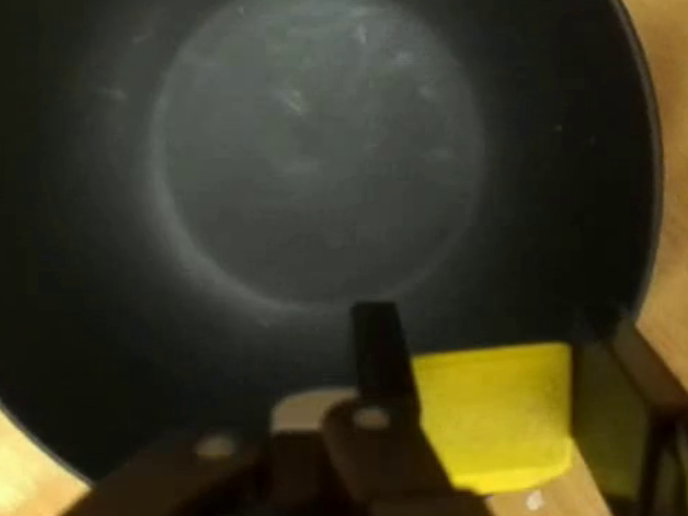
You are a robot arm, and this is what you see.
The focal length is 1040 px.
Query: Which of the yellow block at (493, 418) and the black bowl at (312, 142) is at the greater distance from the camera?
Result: The black bowl.
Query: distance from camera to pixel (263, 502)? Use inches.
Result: 4.6 in.
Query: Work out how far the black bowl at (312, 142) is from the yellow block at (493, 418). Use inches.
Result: 5.3 in.
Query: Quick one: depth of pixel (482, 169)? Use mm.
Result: 271 mm.
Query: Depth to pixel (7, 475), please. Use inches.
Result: 13.3 in.
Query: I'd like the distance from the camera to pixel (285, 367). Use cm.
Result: 28.3 cm.
